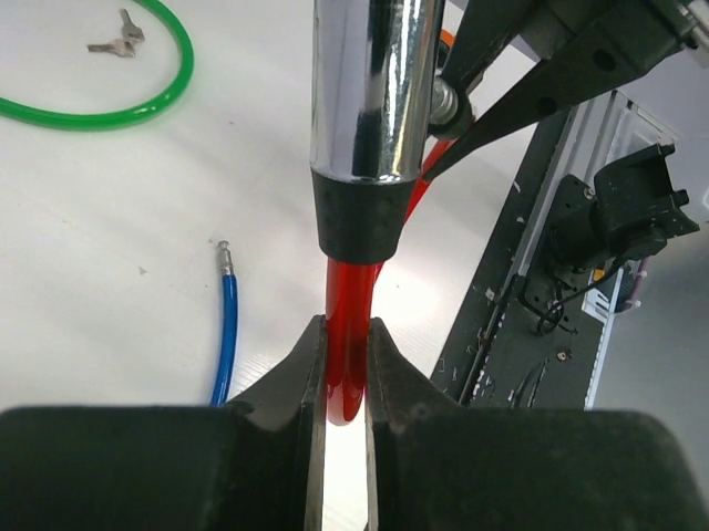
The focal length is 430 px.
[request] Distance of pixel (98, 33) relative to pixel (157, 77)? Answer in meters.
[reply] ~0.072 meters
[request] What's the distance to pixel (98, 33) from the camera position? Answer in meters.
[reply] ~0.418 meters
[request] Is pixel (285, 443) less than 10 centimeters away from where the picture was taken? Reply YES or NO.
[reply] YES
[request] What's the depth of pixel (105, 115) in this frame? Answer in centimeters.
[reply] ~38.2 centimeters
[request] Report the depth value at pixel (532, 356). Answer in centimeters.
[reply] ~44.3 centimeters
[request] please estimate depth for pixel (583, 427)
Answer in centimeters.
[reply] ~3.3 centimeters
